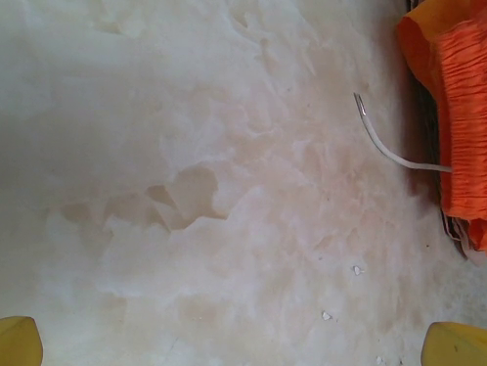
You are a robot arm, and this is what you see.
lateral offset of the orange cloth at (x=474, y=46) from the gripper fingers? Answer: right by 186 mm
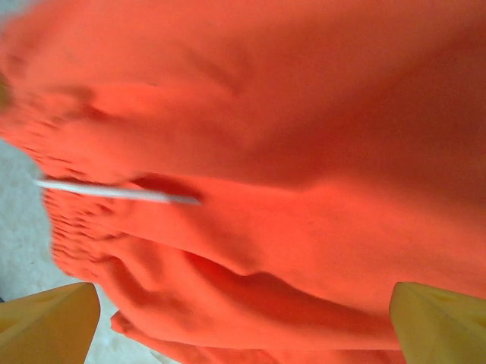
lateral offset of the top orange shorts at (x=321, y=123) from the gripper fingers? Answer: right by 38 mm
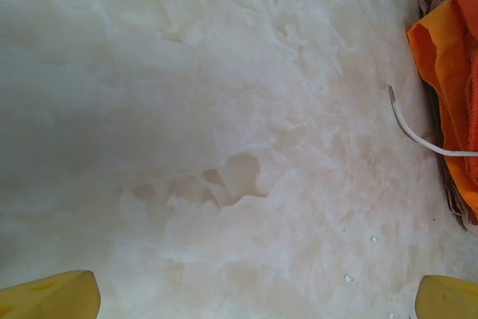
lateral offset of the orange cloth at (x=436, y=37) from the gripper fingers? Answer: right by 196 mm
